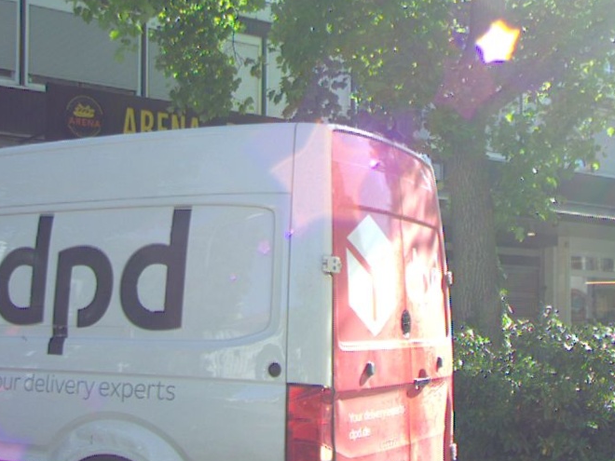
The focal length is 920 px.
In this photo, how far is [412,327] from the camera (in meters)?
5.23

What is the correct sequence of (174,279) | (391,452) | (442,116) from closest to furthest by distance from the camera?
1. (174,279)
2. (391,452)
3. (442,116)

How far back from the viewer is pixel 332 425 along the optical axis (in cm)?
435

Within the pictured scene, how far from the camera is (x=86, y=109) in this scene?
42.3 feet

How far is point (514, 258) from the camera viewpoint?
71.9 ft

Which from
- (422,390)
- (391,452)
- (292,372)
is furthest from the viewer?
(422,390)

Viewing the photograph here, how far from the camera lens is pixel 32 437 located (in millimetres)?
4871

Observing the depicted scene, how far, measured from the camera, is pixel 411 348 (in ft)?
17.1

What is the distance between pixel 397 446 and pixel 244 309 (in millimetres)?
1202

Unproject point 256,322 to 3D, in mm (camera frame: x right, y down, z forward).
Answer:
(-253, 429, 4433)

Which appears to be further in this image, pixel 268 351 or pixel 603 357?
pixel 603 357

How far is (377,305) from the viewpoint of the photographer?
16.1 ft

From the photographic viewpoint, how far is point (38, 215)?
16.5 ft

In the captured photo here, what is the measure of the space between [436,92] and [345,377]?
690 centimetres

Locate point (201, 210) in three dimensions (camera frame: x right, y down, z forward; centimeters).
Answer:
(-54, -9, 460)

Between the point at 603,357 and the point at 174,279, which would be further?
the point at 603,357

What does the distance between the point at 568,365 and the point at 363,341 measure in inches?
213

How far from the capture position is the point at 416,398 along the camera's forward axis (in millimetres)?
5256

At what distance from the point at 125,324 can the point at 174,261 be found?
0.46 m

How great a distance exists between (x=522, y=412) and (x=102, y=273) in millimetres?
5621

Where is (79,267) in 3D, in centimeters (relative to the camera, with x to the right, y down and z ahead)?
(-125, 19, 490)

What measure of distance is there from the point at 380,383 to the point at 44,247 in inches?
78.6

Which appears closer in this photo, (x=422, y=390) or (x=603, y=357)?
(x=422, y=390)
